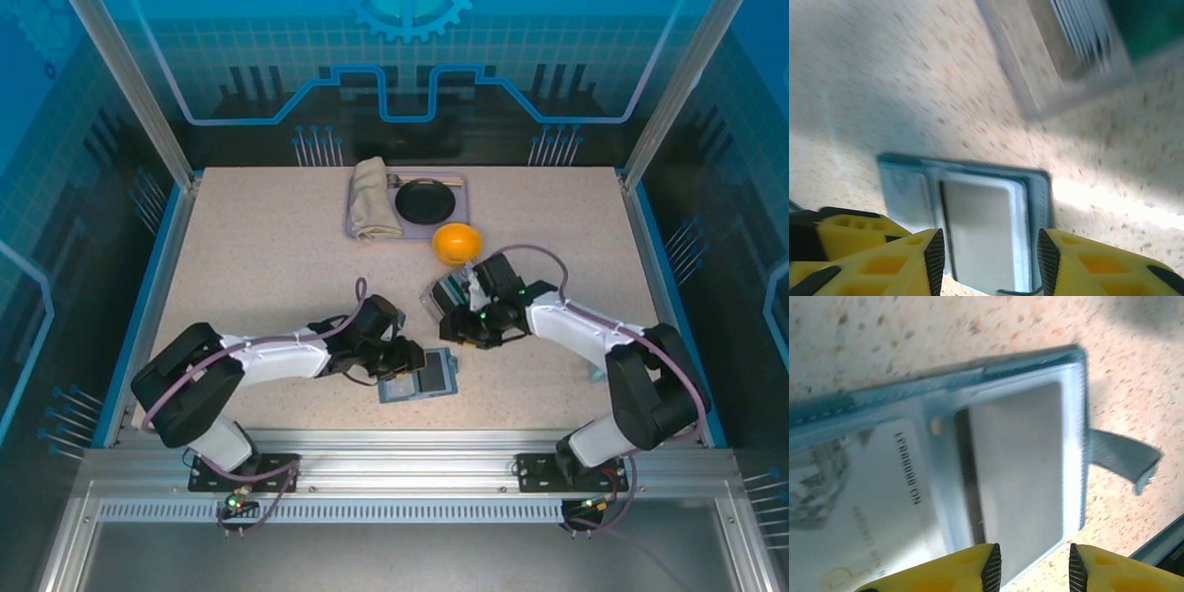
> Is the pale grey card at pixel (1015,468) less than 20mm from where the fingers end?
No
